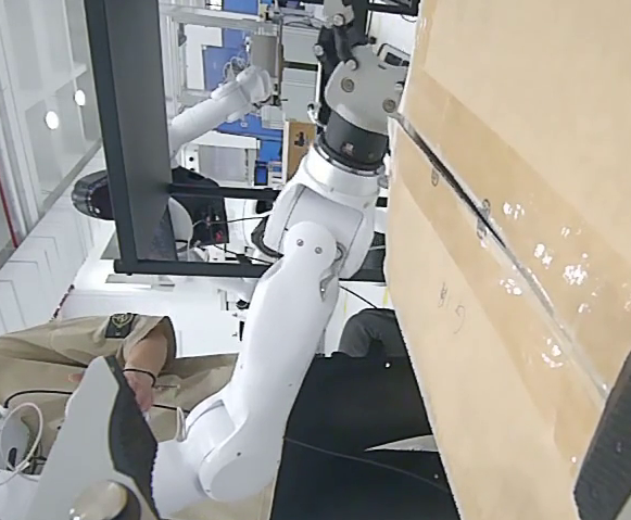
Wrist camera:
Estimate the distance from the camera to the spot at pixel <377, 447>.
Around 93.3 centimetres.
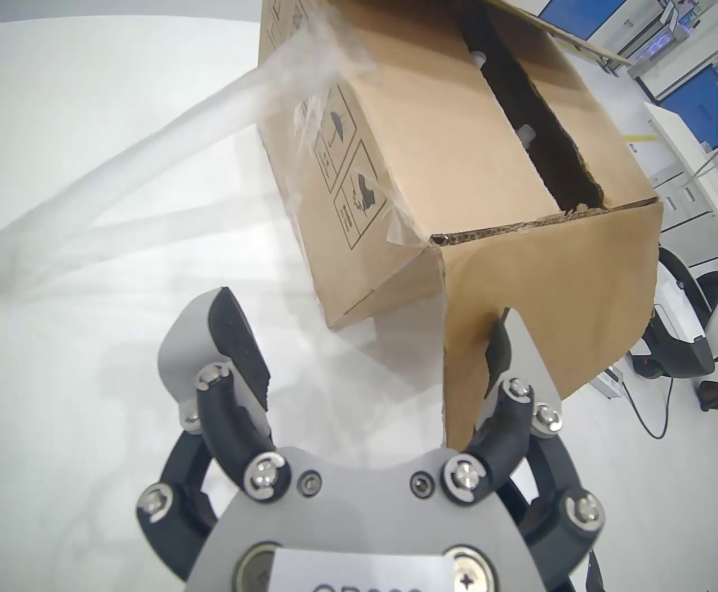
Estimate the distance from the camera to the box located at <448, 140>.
Around 12.8 centimetres.
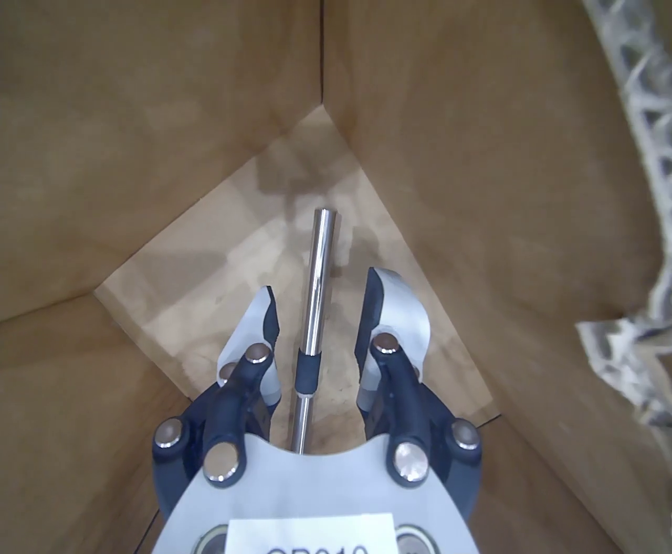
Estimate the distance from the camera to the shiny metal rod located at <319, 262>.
Around 16.4 centimetres.
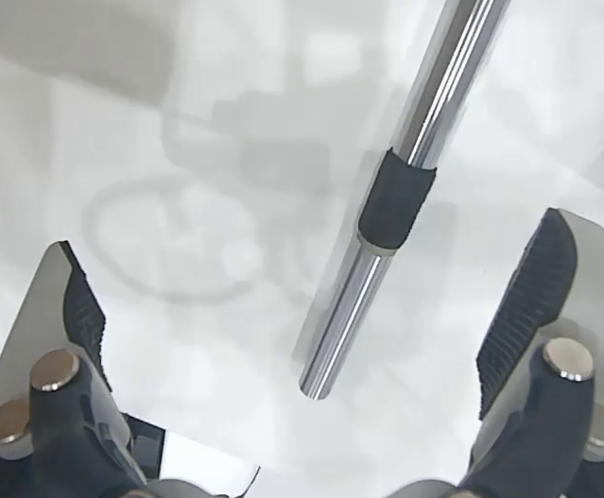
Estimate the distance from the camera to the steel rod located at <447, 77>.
Around 13.8 centimetres.
